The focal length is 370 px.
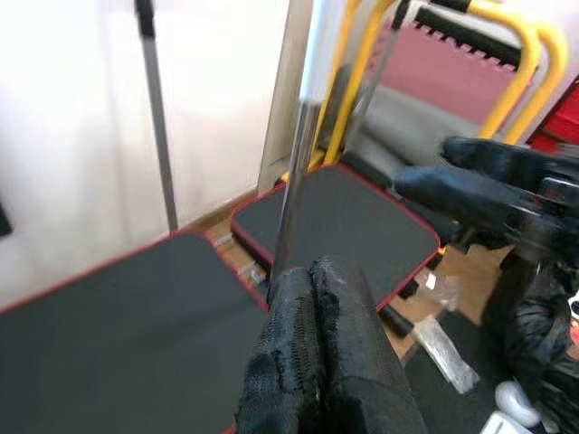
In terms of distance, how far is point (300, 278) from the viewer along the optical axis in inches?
3.35

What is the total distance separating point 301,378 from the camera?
6.3cm

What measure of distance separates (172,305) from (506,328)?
85.6cm

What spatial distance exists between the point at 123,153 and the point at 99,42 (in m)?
0.243

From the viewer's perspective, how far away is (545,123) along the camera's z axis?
1218 millimetres

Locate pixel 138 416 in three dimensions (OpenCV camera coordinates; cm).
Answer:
(-17.0, 21.8, 39.7)

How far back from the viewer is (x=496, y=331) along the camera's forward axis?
1017 millimetres

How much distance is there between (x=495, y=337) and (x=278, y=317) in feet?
3.733

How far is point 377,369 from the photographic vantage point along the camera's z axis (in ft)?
0.201

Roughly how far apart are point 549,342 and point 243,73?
98.7cm

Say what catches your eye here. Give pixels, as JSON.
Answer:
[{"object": "shaft", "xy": [297, 172]}]

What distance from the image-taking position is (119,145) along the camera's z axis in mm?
780

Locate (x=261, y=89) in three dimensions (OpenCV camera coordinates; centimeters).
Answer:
(-9.2, -35.3, 102.2)

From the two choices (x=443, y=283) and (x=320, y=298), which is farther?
(x=443, y=283)

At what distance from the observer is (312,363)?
6.5cm

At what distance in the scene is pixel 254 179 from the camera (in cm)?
127.4

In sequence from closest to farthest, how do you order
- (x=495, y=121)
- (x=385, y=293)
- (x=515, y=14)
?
(x=385, y=293) < (x=515, y=14) < (x=495, y=121)

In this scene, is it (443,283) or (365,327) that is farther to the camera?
(443,283)
